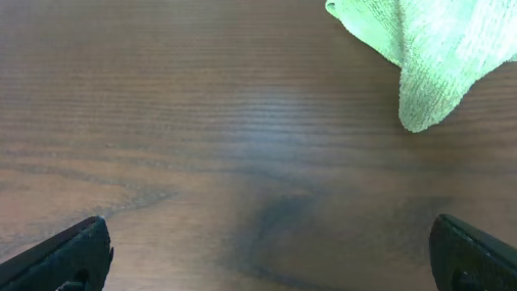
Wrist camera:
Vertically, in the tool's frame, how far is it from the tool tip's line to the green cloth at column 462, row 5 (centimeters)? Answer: up by 5.3 centimeters
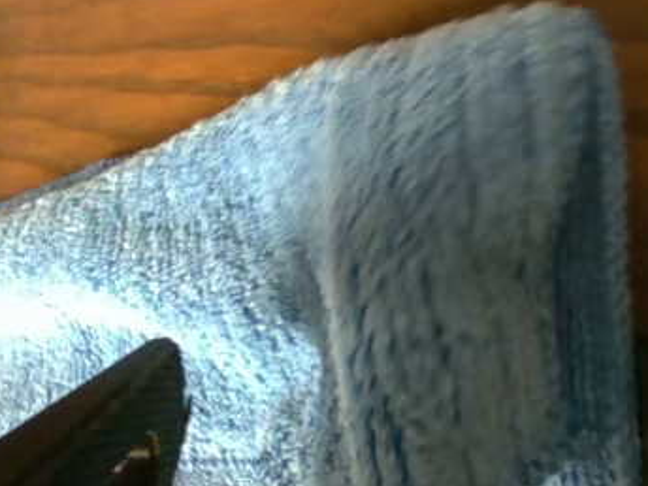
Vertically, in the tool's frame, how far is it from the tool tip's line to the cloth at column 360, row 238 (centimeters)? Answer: up by 2.1 centimeters
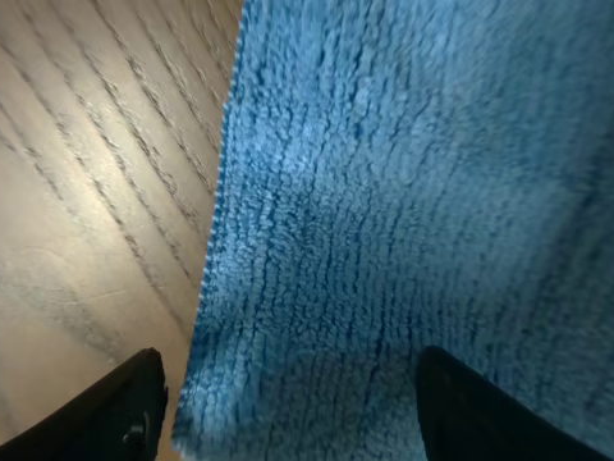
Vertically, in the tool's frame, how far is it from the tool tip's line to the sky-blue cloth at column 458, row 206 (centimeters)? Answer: up by 3.8 centimeters
